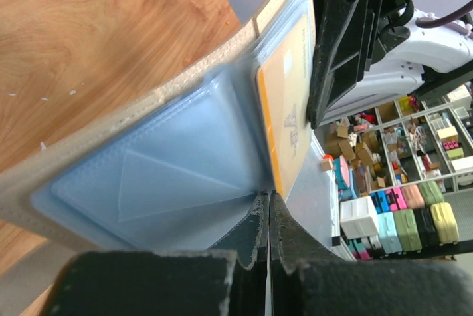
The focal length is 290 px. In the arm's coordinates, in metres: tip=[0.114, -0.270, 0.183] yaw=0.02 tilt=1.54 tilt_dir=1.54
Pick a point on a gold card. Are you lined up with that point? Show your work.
Gold card: pixel (283, 73)
Where the gripper would land, going straight down: (82, 252)
Offset right in the image ≈ -0.037 m, after correcting for the viewing angle (in raw pixels, the point is right of the landing spot)
Offset up in the image ≈ 0.037 m
Image right, in the arm's axes = (cos(yaw), sin(yaw)) = (cos(0.02), sin(0.02)) = (1.000, 0.020)
Image up, in the arm's axes = (-sin(yaw), cos(yaw)) = (-0.020, 1.000)
Move = offset right · image right + offset up · image up = -0.037 · (1.000, 0.020) + 0.037 · (-0.020, 1.000) = (-0.038, 0.036) m
New position = tip + move = (0.114, -0.270) + (-0.038, 0.036) = (0.076, -0.234) m
Distance to move = √((-0.038)² + 0.036²) = 0.052 m
Lined up (within 0.02 m)? 0.052 ≥ 0.02, so no
